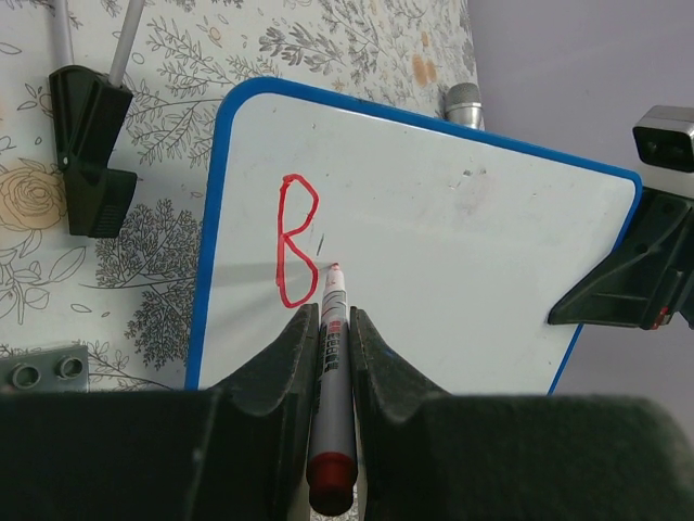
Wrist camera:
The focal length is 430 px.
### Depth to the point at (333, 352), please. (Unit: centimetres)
About 11.6 cm from the camera.

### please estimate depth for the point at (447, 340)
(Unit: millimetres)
The camera is 265 mm from the point at (447, 340).

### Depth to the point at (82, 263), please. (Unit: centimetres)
19.0 cm, roughly.

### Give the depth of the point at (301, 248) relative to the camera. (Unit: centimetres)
Close to 19.4 cm.

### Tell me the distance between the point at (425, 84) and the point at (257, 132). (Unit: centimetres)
I'd say 42.2 cm.

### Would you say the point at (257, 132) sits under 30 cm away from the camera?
yes

